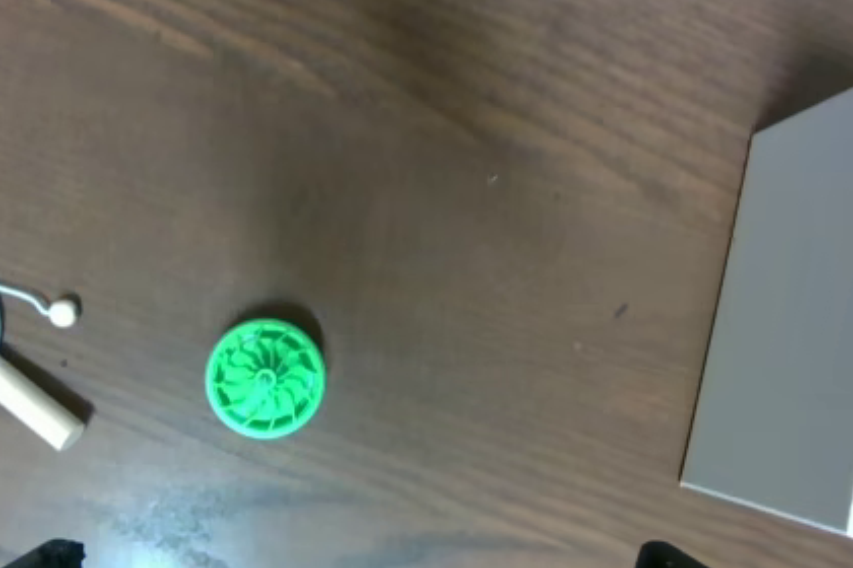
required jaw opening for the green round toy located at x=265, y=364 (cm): 5.0
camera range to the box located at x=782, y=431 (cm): 27.4
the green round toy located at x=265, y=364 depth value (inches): 11.3
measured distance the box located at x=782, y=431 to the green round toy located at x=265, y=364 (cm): 22.0
